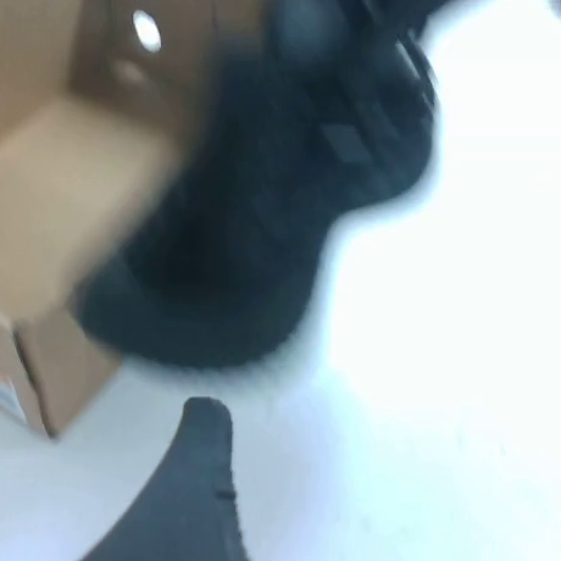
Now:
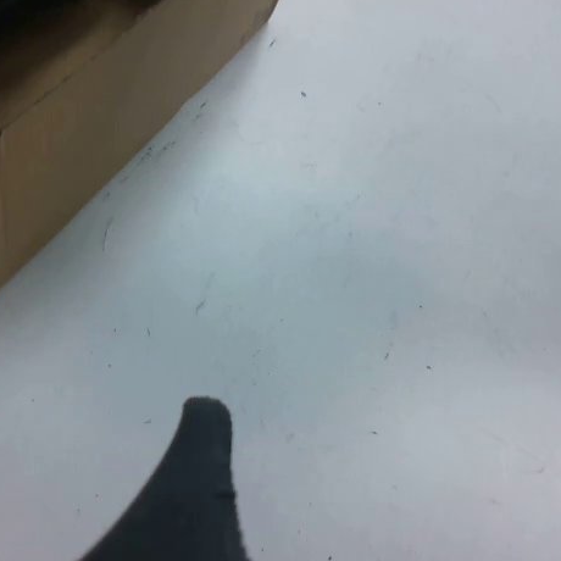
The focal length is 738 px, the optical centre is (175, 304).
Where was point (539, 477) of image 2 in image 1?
out of view
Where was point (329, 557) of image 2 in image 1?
out of view
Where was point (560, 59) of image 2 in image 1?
out of view
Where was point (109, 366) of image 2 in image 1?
hidden
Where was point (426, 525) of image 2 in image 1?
out of view
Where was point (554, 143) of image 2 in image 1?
out of view
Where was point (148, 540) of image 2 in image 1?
on the gripper
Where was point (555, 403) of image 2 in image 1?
out of view
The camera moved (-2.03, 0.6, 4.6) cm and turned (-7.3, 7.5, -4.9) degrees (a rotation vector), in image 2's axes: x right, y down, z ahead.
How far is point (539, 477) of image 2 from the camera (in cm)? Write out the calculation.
In image 1: out of view, so can't triangulate
Depth by eye ≈ 39.4 cm
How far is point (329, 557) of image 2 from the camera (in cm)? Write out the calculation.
In image 1: out of view, so can't triangulate
Depth by eye ≈ 36.2 cm
